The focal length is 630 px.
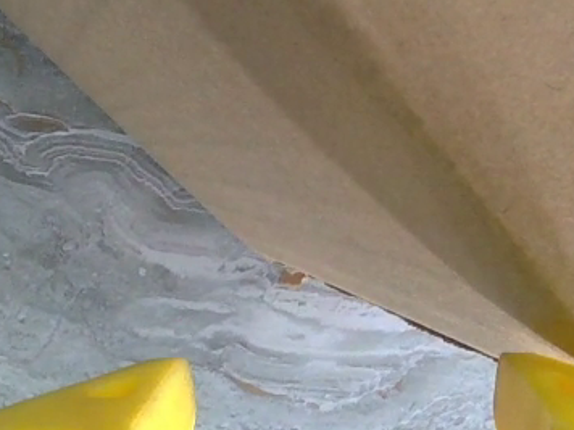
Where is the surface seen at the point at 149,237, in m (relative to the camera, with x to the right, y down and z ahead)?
(-0.045, 0.007, 0.215)

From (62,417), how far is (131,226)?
0.457ft

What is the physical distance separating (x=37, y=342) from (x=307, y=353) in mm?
93

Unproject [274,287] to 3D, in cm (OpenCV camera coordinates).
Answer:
(-0.4, 2.6, 23.5)

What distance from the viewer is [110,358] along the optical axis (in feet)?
0.699

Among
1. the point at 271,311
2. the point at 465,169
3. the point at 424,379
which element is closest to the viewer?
the point at 465,169

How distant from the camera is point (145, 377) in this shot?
0.281ft

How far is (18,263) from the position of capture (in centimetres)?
19.9

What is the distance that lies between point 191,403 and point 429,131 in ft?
0.188

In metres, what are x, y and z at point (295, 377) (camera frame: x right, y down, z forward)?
(0.004, 0.060, 0.241)

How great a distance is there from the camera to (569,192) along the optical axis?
0.251ft

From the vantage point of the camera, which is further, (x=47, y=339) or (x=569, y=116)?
(x=47, y=339)

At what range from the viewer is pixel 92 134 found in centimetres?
20.5

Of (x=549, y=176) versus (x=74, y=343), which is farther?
(x=74, y=343)

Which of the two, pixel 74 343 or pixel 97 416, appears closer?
pixel 97 416

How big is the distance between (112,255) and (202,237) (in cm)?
3.0

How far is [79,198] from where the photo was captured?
8.06 inches

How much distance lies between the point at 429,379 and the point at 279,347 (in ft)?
0.236

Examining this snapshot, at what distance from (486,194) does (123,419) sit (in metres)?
0.048

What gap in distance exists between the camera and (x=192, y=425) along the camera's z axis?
9.8 centimetres

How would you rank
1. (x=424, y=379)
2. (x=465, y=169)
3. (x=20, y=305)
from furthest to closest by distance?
(x=424, y=379), (x=20, y=305), (x=465, y=169)

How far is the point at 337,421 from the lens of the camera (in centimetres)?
25.1

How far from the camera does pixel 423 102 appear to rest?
2.61 inches
